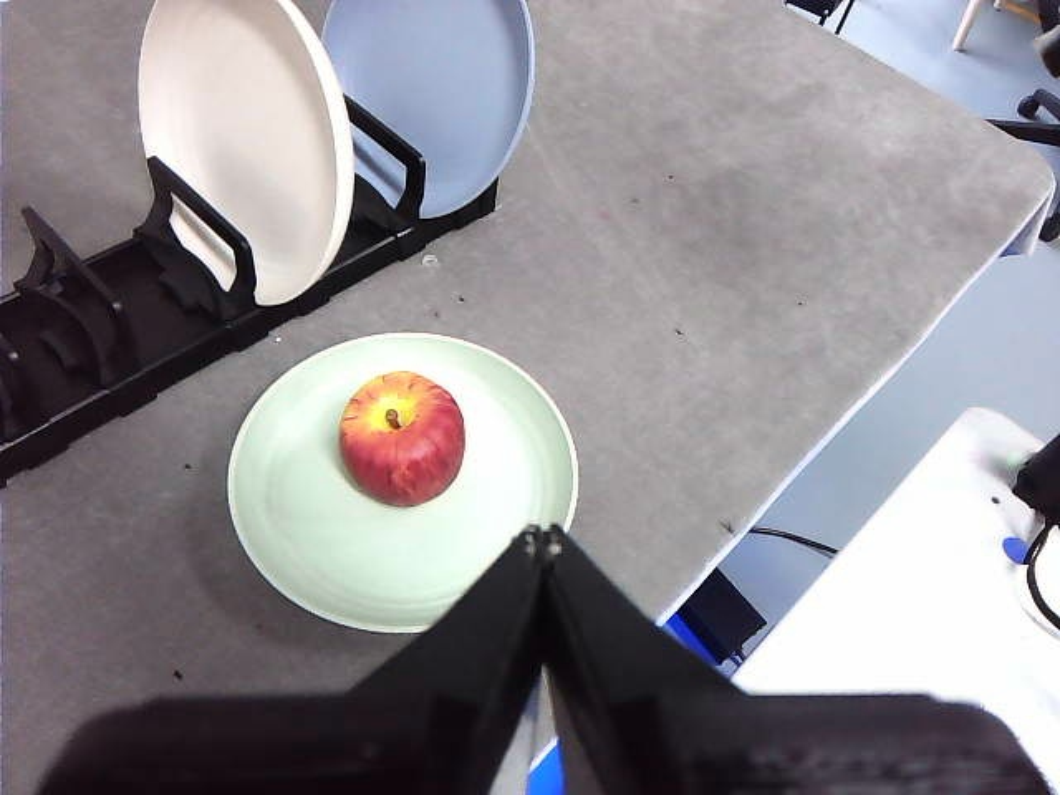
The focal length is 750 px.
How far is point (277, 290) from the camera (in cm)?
49.5
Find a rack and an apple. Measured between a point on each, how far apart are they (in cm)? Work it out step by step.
Rack: pixel (105, 330), depth ≈ 47.2 cm
Apple: pixel (403, 423), depth ≈ 41.7 cm
Gap across the image ≈ 20.3 cm
Depth gap = 47.2 − 41.7 = 5.5 cm
Distance = √(gap across the image² + depth gap²) = √(20.3² + 5.5²) = 21.0 cm
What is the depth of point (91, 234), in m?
0.55
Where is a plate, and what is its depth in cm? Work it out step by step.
Position in the image: (366, 563)
Opposite edges: (259, 568), (528, 378)
Size in the image = √((528 − 259)² + (568 − 378)²) = 329 px
Physical size ≈ 19.6 cm
Depth = focal length × physical size / size in the image = 750 × 19.6 / 329 = 44.7 cm
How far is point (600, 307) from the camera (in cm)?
57.4
